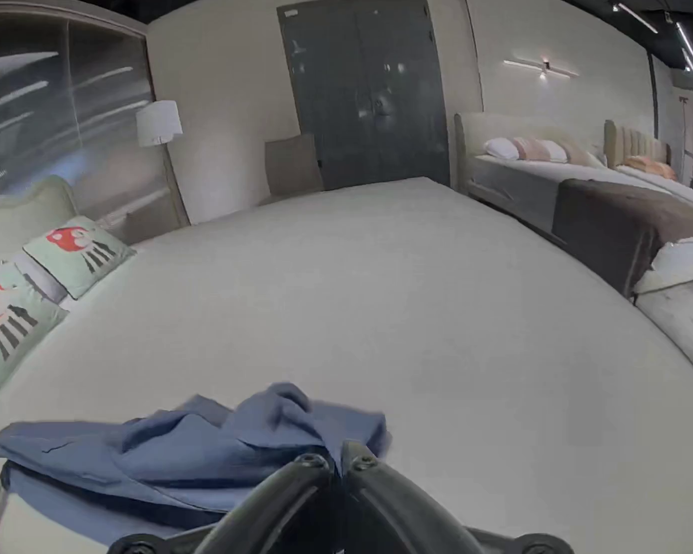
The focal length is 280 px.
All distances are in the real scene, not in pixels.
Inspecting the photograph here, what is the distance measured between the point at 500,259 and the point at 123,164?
8.542ft

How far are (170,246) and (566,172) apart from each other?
229.9 cm

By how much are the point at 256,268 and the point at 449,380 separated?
471mm

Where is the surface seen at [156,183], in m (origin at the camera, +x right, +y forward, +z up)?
(-1.742, 2.192, 0.927)

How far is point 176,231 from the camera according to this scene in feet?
4.158

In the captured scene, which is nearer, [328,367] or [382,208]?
[328,367]

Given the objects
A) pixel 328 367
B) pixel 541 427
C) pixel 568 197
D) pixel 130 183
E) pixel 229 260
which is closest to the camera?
pixel 541 427

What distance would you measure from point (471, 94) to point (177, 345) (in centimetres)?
326.2

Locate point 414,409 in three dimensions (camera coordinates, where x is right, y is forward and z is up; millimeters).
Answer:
(63, 236, -120)

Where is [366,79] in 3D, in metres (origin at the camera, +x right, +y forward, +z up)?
(0.189, 2.350, 1.928)

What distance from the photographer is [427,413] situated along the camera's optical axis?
0.751ft

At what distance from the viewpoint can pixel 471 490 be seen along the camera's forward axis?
0.156 meters

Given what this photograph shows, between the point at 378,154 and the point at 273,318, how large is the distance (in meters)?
2.670

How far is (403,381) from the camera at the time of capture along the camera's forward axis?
269 millimetres

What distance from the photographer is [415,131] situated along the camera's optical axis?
8.557ft

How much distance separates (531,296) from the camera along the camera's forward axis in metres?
0.365

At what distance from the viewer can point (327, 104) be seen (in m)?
2.442

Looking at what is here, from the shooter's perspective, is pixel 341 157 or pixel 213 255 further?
pixel 341 157

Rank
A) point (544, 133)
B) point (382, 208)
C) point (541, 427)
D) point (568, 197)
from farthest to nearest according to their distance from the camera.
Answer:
point (544, 133) → point (568, 197) → point (382, 208) → point (541, 427)

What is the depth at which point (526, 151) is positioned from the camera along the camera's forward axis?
212.0 cm

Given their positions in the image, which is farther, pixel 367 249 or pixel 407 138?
pixel 407 138

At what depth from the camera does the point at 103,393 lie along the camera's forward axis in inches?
11.90

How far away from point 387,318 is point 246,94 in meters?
2.848
